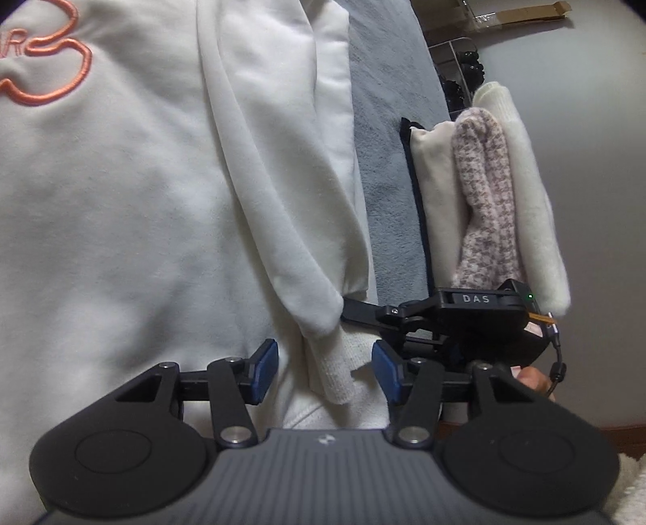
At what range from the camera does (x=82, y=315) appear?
0.09m

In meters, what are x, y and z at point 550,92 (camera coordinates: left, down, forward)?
(-1.198, -0.973, 1.019)

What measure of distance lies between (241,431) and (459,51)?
6.057 ft

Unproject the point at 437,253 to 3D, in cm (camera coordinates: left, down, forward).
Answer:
(-13.5, -2.8, 34.4)

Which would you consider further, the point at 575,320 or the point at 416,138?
the point at 575,320

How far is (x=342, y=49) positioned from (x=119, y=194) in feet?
0.76

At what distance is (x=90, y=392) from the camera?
0.08 m

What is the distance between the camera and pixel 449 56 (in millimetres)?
1218

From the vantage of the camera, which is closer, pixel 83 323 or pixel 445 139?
pixel 83 323

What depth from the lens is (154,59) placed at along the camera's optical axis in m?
0.11

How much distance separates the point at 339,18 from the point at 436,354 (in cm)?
32.8

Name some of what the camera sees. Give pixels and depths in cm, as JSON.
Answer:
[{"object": "white sweatshirt", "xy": [120, 202], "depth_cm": 10.0}]

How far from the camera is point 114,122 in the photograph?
0.311 feet

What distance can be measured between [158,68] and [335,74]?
151mm

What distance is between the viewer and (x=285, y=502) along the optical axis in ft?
0.14

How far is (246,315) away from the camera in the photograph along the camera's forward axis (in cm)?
14.8

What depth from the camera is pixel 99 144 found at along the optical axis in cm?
9.0

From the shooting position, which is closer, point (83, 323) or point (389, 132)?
point (83, 323)
